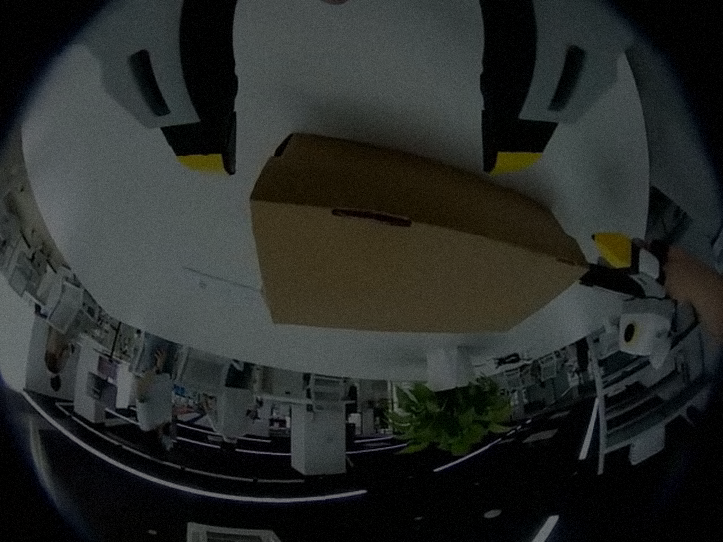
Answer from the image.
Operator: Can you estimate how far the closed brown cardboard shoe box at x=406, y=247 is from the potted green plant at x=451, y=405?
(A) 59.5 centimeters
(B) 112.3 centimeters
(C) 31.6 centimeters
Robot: (A) 59.5 centimeters
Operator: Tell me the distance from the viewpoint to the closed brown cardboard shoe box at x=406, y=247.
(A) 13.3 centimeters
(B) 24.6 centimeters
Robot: (A) 13.3 centimeters
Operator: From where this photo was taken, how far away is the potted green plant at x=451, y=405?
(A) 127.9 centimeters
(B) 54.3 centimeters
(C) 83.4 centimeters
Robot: (B) 54.3 centimeters
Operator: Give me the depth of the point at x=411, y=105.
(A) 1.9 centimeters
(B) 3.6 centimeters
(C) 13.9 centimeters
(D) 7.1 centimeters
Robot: (C) 13.9 centimeters
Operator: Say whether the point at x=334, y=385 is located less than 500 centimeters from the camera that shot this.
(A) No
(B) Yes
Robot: (B) Yes
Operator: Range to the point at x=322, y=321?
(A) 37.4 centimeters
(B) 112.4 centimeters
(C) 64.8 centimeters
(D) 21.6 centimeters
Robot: (D) 21.6 centimeters
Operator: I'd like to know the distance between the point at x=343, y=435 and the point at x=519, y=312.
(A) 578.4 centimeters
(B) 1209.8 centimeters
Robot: (A) 578.4 centimeters
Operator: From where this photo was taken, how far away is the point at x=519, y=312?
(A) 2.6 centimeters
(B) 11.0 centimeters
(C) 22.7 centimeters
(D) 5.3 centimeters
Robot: (C) 22.7 centimeters
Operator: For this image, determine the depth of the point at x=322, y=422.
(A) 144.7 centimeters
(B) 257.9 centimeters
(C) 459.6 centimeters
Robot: (C) 459.6 centimeters
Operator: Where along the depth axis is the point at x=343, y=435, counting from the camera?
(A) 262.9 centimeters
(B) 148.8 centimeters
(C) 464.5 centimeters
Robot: (C) 464.5 centimeters
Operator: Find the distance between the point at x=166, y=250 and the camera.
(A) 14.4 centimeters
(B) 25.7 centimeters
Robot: (B) 25.7 centimeters
